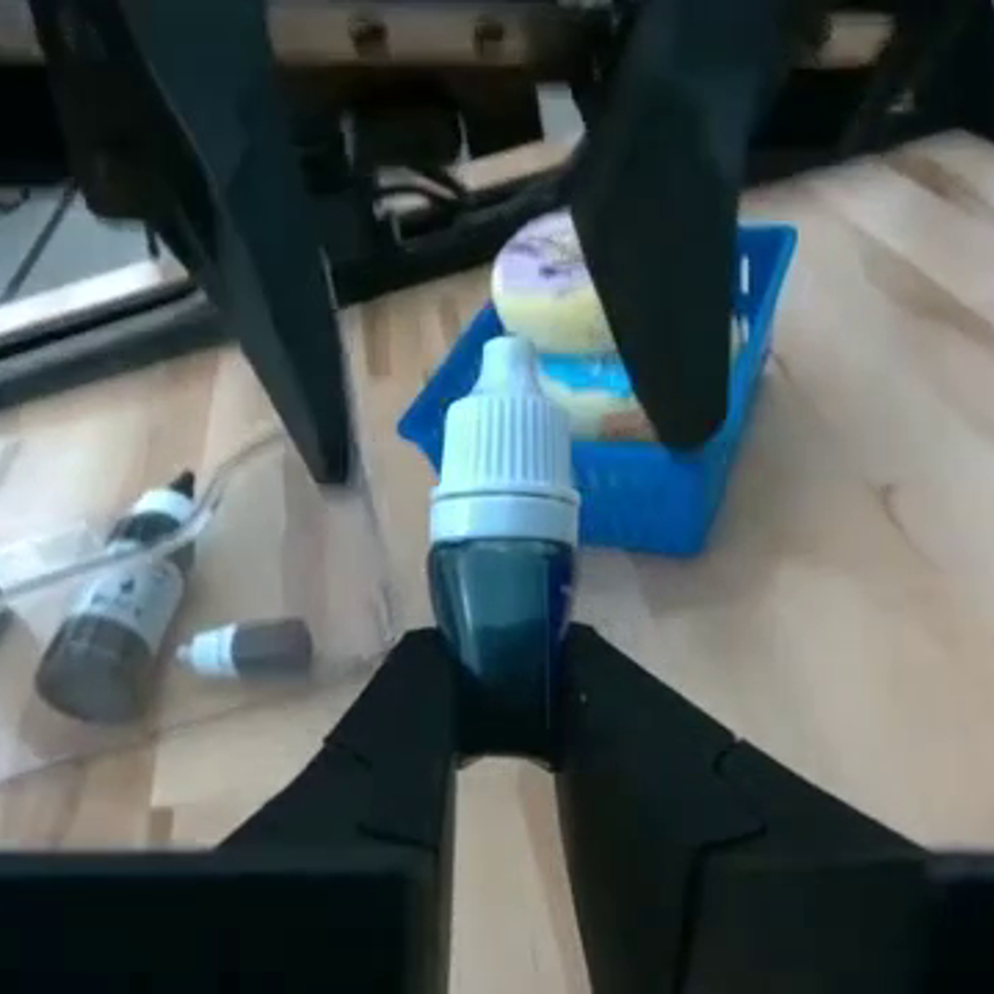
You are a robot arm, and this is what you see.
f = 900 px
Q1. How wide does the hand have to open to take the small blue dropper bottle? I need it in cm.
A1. approx. 1.5 cm

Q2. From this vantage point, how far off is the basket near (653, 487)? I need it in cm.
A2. approx. 29.0 cm

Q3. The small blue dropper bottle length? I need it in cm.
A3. approx. 4.8 cm

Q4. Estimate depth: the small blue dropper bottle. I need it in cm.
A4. approx. 9.5 cm

